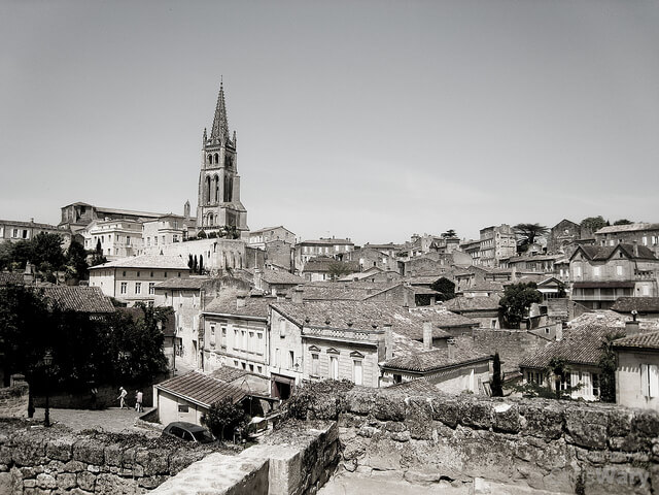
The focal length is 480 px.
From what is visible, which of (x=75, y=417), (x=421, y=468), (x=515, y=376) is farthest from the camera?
(x=515, y=376)

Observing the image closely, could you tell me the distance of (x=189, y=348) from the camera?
4066cm

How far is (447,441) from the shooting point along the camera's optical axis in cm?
512

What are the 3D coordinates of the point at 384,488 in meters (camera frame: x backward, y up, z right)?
(-5.18, -2.57, 0.59)

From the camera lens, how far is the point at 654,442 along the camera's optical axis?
4301mm

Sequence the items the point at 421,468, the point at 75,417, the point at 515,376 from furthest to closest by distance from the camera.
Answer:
the point at 515,376, the point at 75,417, the point at 421,468

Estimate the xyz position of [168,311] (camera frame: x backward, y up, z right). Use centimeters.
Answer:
(-4134, -550, -1377)

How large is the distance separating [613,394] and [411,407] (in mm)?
21024

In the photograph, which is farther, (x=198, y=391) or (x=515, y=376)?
(x=515, y=376)

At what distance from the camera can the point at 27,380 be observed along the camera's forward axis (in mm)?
21391

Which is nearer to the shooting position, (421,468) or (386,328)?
(421,468)

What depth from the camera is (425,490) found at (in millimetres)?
5043

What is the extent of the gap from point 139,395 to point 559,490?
2524cm

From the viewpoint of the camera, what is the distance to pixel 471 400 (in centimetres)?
518

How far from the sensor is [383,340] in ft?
76.6

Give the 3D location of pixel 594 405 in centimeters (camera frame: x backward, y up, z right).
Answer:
(-474, -155, 260)

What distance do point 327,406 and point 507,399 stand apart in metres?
2.00

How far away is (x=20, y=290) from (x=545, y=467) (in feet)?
87.0

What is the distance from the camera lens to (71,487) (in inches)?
206

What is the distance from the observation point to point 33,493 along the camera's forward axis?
532cm

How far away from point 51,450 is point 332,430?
3081mm

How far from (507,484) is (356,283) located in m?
53.7

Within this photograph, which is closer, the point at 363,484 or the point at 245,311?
the point at 363,484
